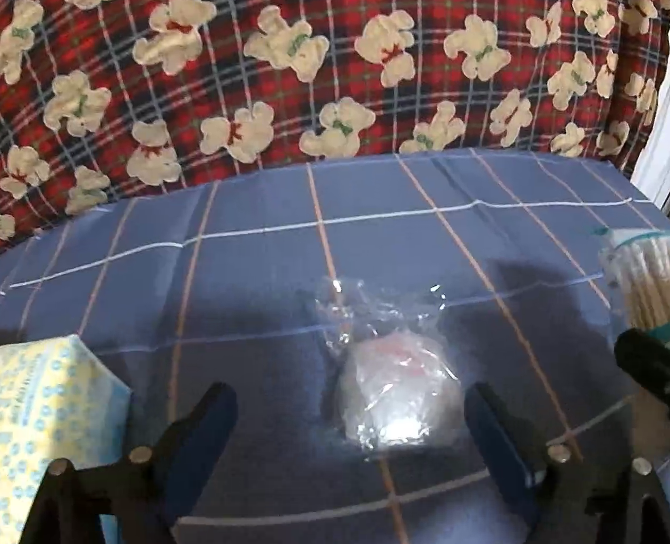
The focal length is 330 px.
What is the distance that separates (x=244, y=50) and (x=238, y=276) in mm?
196

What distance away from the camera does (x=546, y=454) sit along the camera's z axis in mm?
58

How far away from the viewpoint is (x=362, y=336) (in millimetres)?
160

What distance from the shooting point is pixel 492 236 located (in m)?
0.21

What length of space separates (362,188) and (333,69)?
0.12m

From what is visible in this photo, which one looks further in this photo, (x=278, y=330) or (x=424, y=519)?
(x=278, y=330)

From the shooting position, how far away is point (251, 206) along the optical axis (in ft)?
0.83

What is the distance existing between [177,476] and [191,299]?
13.4cm

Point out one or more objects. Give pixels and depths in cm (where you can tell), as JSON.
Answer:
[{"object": "yellow tissue box", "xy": [24, 447]}, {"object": "small clear bag", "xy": [392, 388]}, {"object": "blue checked cloth", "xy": [263, 266], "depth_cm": 20.2}]

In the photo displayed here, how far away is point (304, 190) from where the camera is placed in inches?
10.59

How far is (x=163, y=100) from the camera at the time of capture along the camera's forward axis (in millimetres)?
231

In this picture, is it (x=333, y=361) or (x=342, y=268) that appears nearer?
(x=333, y=361)

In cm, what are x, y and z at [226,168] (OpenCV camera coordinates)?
(-10.9, -10.6, 30.4)

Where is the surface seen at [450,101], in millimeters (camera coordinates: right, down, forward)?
(118, -181, 291)

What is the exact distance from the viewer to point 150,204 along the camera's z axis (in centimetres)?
27.1

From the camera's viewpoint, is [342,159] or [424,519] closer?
[424,519]

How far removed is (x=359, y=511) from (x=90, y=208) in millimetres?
370

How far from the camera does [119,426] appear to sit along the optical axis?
0.377ft
